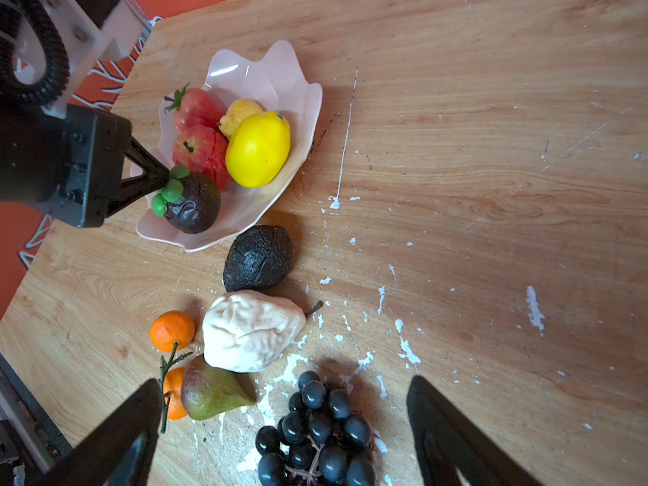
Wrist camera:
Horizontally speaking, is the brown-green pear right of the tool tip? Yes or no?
No.
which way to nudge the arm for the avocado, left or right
Left.
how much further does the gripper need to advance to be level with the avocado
Approximately 0.149 m.
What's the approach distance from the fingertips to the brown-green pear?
Approximately 0.091 m.
